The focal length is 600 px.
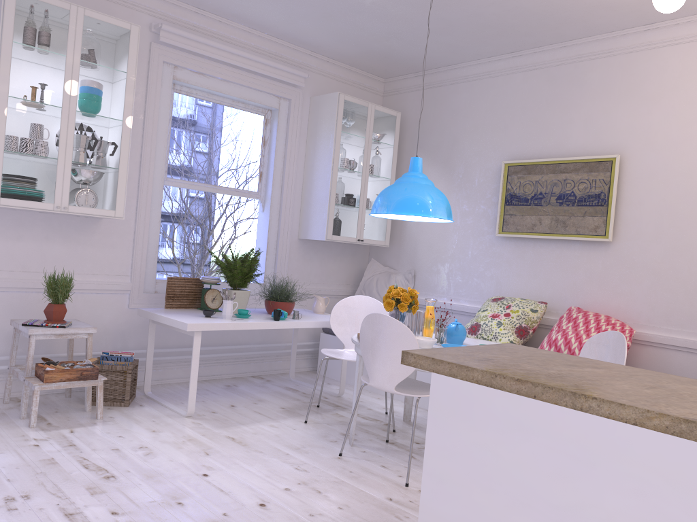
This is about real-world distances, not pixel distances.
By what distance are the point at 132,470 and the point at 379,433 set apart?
158cm

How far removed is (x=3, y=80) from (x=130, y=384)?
6.60ft

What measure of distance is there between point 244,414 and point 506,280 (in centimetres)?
241

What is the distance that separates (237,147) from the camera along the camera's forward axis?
525 cm

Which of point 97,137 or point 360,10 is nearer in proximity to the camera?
point 97,137

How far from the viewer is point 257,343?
211 inches

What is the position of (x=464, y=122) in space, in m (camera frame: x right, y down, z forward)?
(1.05, -1.25, 5.44)

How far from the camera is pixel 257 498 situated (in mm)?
2736

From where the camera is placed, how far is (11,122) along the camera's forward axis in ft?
11.7

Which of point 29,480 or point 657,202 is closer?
point 29,480

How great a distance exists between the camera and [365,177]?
18.3 ft

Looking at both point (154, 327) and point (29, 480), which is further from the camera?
point (154, 327)

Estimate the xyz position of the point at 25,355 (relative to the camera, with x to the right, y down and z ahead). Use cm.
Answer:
(-215, 63, 402)

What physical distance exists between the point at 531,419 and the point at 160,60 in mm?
4011

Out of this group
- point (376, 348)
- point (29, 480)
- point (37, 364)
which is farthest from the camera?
point (37, 364)

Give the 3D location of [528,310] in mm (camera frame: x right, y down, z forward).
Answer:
(1366, 379, 4579)

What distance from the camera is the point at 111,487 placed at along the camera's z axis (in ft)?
8.90

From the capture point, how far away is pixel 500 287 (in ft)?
16.6

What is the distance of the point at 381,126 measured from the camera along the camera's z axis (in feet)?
18.6

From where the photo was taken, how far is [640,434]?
1430 mm

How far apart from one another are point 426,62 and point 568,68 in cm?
129

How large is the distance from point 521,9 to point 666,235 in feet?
6.07

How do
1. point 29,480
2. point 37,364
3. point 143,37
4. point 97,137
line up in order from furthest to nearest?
point 143,37 > point 97,137 > point 37,364 > point 29,480
